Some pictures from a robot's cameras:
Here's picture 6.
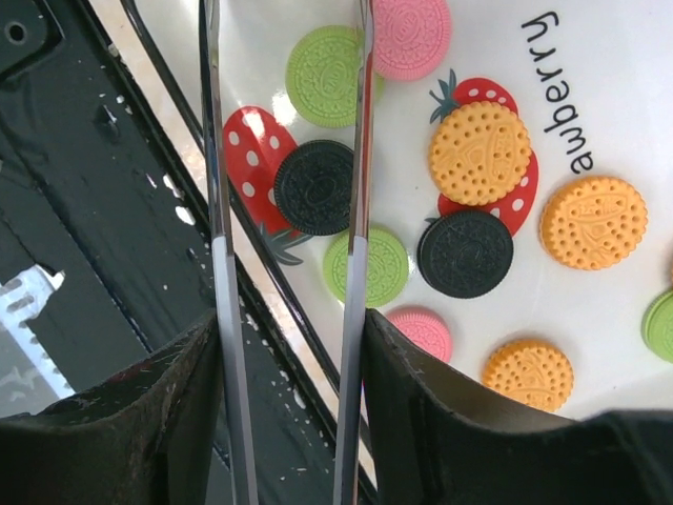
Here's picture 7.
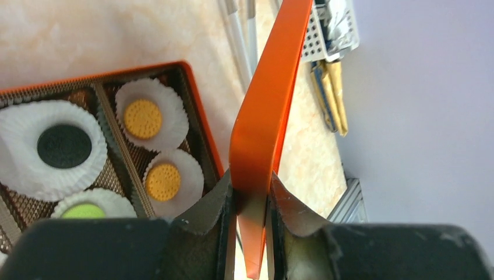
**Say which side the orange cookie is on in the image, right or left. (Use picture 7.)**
left

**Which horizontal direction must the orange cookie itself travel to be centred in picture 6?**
left

